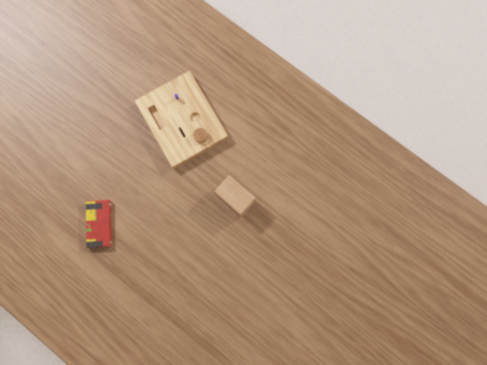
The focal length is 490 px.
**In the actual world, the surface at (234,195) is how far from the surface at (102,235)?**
19.2 cm

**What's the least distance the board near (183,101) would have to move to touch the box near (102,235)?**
9.8 cm

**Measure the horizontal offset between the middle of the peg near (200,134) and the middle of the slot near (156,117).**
6.9 cm

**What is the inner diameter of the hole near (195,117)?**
1.5 cm

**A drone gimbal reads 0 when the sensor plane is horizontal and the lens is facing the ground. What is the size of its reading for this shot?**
10°

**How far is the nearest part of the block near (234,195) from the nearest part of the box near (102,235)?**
14.9 cm

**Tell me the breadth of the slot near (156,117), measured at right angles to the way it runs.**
1.1 cm

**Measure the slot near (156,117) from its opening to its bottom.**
0.8 cm

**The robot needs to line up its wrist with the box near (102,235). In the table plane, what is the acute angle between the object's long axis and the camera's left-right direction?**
86°

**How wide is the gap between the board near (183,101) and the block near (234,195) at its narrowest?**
5.3 cm

